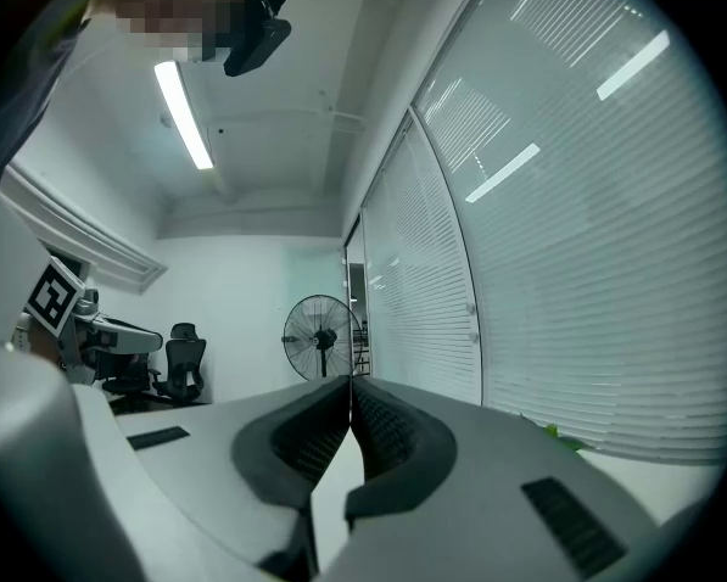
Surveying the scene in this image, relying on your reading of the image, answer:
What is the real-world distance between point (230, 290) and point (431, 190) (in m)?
2.545

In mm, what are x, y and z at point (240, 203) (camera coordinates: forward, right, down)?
(2408, -1961, -1383)

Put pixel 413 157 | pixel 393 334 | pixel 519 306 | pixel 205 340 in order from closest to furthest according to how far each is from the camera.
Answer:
pixel 519 306
pixel 413 157
pixel 393 334
pixel 205 340

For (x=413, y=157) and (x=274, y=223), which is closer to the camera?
(x=413, y=157)

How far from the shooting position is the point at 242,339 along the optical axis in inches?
81.78

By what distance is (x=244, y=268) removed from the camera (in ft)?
7.319

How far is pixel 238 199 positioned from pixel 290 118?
1550 millimetres

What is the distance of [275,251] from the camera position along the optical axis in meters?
2.407

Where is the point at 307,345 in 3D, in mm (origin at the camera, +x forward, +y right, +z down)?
(1563, -496, 486)

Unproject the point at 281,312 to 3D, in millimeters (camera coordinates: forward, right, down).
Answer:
(2268, -1064, 285)

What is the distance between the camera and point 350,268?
268.1 cm

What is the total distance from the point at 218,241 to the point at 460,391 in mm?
3136

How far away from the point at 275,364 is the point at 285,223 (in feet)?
6.633

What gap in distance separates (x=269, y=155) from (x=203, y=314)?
2.387 metres

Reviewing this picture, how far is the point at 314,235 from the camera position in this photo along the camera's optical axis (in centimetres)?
263.0

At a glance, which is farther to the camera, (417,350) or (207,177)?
(207,177)

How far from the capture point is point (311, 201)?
108.86 inches

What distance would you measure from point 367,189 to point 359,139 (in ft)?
2.780

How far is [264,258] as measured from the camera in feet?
7.677

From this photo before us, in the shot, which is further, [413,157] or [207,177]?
[207,177]

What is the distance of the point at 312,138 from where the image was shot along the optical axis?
1.830 metres

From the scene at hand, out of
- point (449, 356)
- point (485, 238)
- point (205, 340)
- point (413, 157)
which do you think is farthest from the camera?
point (205, 340)

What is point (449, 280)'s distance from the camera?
28.52 inches
